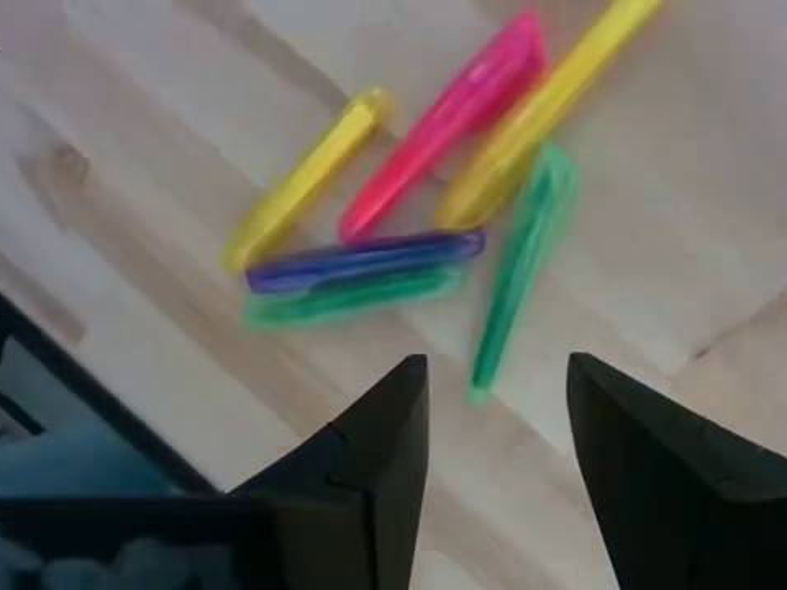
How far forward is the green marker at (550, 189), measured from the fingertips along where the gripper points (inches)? 2.2
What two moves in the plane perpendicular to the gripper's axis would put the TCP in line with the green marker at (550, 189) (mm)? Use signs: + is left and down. [-15, -29]
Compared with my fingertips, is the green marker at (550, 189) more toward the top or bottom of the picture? top
